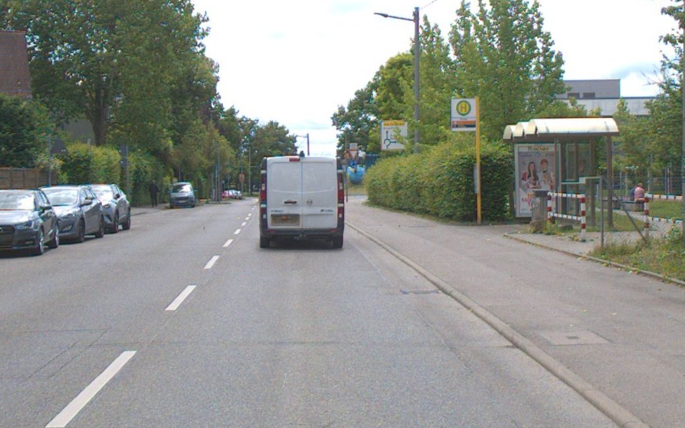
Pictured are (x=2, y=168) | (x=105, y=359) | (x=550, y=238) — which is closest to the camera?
(x=105, y=359)

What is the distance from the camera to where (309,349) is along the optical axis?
959 centimetres

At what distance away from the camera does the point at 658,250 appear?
17948mm

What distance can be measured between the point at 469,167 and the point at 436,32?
21862mm

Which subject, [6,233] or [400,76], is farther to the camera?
[400,76]

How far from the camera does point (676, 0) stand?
50.1ft

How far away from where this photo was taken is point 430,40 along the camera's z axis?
52.7 meters

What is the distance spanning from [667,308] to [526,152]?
19080mm

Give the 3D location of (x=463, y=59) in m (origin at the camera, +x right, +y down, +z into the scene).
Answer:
(5.02, -6.11, 43.95)

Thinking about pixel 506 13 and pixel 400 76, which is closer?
pixel 506 13

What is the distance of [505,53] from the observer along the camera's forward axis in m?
35.8

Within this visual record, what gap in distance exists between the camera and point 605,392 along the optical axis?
7.50m

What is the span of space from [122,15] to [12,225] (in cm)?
5647

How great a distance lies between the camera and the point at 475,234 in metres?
25.8

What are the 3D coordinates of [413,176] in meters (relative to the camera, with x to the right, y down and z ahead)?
(2.85, -1.43, 42.58)

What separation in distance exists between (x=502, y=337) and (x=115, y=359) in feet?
12.3

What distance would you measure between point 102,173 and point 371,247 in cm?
3189

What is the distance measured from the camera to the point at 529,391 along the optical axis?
25.5 feet

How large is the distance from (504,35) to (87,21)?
1940 inches

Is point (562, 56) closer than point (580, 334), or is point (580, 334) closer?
point (580, 334)

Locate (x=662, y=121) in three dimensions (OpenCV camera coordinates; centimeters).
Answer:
(1031, -286, 3430)

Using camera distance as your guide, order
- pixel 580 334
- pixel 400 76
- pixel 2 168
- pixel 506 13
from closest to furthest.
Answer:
pixel 580 334 → pixel 506 13 → pixel 2 168 → pixel 400 76

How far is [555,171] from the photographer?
30.7 m
